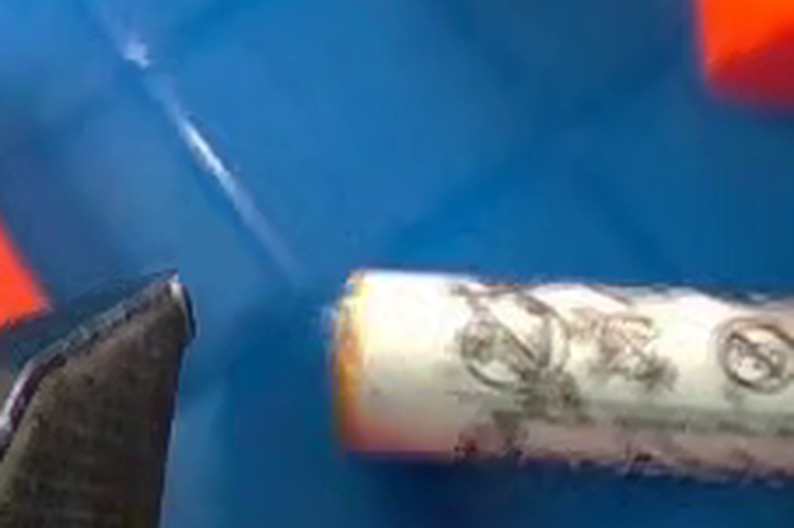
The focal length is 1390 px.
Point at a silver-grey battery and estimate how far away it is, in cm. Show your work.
Pixel: (673, 386)
Edge pixels: (664, 474), (676, 293)
Apparent span = √((676 - 664)² + (474 - 293)²) = 181 px
Physical span ≈ 1.3 cm
Distance = focal length · physical span / apparent span = 1390 · 1.3 / 181 = 10.0 cm
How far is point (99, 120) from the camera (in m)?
0.117
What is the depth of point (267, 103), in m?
0.117
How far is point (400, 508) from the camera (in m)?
0.109
